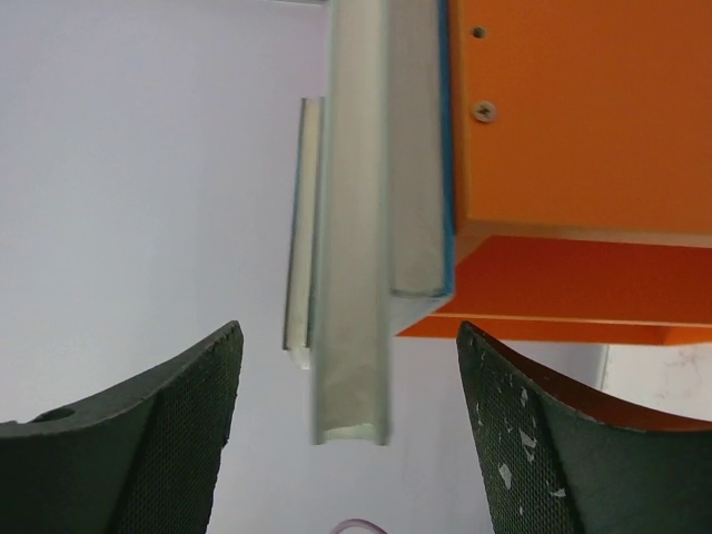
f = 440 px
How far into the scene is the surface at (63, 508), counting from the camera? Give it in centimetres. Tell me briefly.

From where the picture was taken, the surface at (63, 508) is about 6.0 cm away.

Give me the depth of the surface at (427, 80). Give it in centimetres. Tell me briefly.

Looking through the camera, the surface at (427, 80) is about 15.9 cm away.

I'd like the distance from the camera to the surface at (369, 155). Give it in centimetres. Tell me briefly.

The estimated depth of the surface at (369, 155) from the camera is 14.8 cm.

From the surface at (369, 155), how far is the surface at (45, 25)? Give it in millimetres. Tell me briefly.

The 3D distance between the surface at (369, 155) and the surface at (45, 25) comes to 622 mm.

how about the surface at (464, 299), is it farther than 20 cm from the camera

Yes

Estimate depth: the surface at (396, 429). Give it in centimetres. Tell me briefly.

From the viewpoint of this photo, the surface at (396, 429) is 67.0 cm away.

